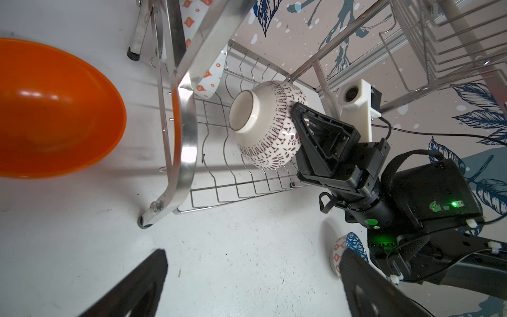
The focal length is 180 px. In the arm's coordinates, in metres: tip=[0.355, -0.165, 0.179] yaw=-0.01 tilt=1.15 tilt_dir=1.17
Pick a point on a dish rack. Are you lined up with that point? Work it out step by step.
Dish rack: pixel (212, 175)
Going straight down, the gripper lands at: (155, 264)
Offset right in the image ≈ 0.054 m
Offset up in the image ≈ 0.117 m
Image right, in the arm's axes = (cos(yaw), sin(yaw)) = (cos(-0.01), sin(-0.01)) = (1.000, -0.010)
Image up, in the arm's axes = (-sin(yaw), cos(yaw)) = (0.010, 1.000)
Move = offset right × image right + offset up × image up = 0.054 × (1.000, -0.010) + 0.117 × (0.010, 1.000) = (0.055, 0.116) m
Goal = tip + move = (0.355, -0.165) + (0.055, 0.116) = (0.410, -0.049) m
Length of the move = √(0.055² + 0.116²) = 0.128 m
Lined up (within 0.02 m)? 0.128 ≥ 0.02, so no
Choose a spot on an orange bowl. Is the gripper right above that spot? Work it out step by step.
Orange bowl: pixel (64, 116)
Going straight down, the gripper lands at: (155, 264)
Offset right in the image ≈ -0.123 m
Offset up in the image ≈ 0.119 m
Image right, in the arm's axes = (cos(yaw), sin(yaw)) = (cos(-0.01), sin(-0.01)) = (1.000, -0.010)
Image up, in the arm's axes = (-sin(yaw), cos(yaw)) = (0.010, 1.000)
Move = offset right × image right + offset up × image up = -0.123 × (1.000, -0.010) + 0.119 × (0.010, 1.000) = (-0.122, 0.120) m
Goal = tip + move = (0.355, -0.165) + (-0.122, 0.120) = (0.233, -0.045) m
Length of the move = √((-0.122)² + 0.120²) = 0.171 m
Lined up (within 0.02 m)? 0.171 ≥ 0.02, so no
